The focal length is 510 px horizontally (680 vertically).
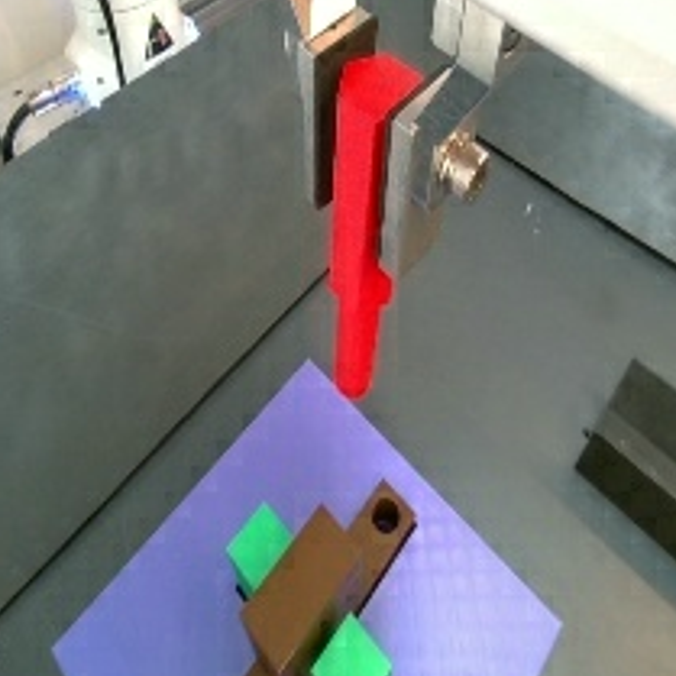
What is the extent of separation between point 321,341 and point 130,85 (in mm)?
241

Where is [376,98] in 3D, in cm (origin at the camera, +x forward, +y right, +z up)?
(12.1, 0.9, 4.4)

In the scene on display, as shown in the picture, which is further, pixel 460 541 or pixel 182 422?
pixel 182 422

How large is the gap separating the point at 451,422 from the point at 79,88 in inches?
19.55

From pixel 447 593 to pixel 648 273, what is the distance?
1.218 feet

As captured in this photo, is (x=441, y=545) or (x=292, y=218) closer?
(x=441, y=545)

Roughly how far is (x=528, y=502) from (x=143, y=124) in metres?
0.403

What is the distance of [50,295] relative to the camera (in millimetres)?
392

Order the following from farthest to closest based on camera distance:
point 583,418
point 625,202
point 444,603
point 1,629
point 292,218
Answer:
point 625,202 > point 292,218 > point 583,418 > point 1,629 > point 444,603

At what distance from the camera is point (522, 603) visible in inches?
12.98

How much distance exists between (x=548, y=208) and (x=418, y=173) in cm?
52.8

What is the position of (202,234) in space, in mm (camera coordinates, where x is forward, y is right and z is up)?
(458, -123, 71)

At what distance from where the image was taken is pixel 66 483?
0.400 metres

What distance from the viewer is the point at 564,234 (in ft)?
1.843

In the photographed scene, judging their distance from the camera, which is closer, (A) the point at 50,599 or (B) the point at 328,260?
(A) the point at 50,599

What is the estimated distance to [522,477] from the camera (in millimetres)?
428

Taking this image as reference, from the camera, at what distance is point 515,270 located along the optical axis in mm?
537

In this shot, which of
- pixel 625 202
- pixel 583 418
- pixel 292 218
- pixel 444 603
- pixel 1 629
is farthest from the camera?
pixel 625 202

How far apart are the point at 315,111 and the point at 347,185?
0.65 inches

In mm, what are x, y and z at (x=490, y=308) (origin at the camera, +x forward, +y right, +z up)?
(513, 154, 22)

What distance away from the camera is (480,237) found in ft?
1.839

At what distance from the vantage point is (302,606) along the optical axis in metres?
0.254

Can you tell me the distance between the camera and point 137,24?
0.520 m
